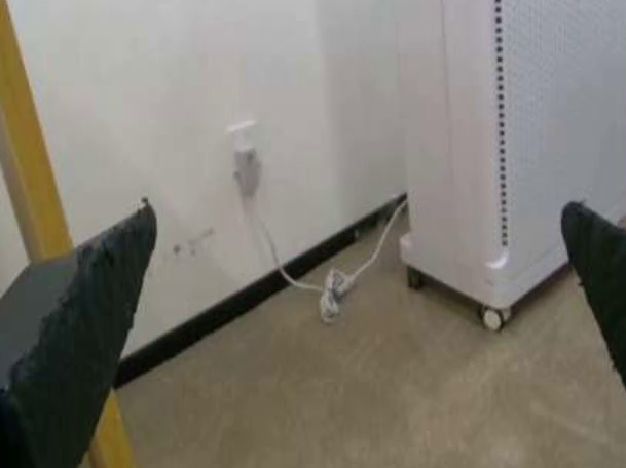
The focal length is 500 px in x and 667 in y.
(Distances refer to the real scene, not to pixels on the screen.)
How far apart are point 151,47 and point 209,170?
254 millimetres

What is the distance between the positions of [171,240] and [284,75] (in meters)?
0.43

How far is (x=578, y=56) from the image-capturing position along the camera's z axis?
101.1cm

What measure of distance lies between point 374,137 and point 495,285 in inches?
23.64

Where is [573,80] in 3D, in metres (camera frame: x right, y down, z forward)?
(0.542, -0.241, 1.015)

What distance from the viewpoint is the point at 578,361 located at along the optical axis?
97.3 centimetres

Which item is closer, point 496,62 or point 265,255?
point 496,62

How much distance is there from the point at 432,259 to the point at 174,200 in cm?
62.6

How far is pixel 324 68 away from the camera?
136.4 centimetres

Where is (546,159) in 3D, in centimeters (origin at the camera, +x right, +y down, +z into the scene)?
(48.4, -11.6, 101.4)

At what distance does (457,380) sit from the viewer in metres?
0.99

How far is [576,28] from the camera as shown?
989 mm

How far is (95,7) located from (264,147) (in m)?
0.46

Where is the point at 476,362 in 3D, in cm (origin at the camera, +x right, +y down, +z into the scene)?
(33.8, 19.9, 102.0)

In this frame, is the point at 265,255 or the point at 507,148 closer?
the point at 507,148

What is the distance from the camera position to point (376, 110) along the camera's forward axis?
1.49 m

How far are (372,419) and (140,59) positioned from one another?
2.499 ft

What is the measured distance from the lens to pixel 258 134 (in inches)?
50.73

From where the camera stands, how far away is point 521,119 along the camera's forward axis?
949mm

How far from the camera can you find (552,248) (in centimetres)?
107.8
